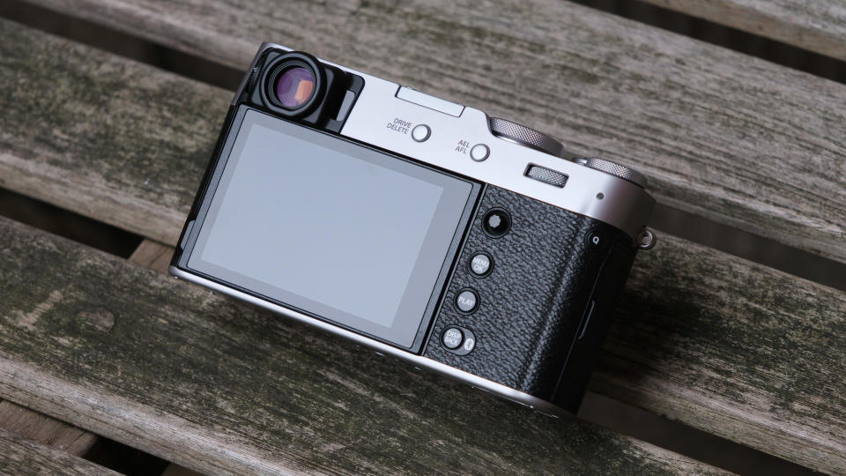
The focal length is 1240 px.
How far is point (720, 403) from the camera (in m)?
0.38
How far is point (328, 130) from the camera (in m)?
0.36
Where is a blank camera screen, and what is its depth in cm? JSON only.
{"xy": [330, 226], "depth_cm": 36.0}
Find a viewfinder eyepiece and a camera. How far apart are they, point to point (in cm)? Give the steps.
Viewfinder eyepiece: at (293, 84), depth ≈ 36.6 cm
Camera: at (416, 226), depth ≈ 35.6 cm
Gap in the image plane ≈ 5.6 cm
Depth gap = 36.6 − 35.6 = 1.0 cm
Straight-line distance = √(gap in the image plane² + depth gap²) = √(5.6² + 1.0²) = 5.7 cm
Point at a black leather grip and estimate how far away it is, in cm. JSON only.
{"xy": [536, 297], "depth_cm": 35.0}
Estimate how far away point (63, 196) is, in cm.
41.2
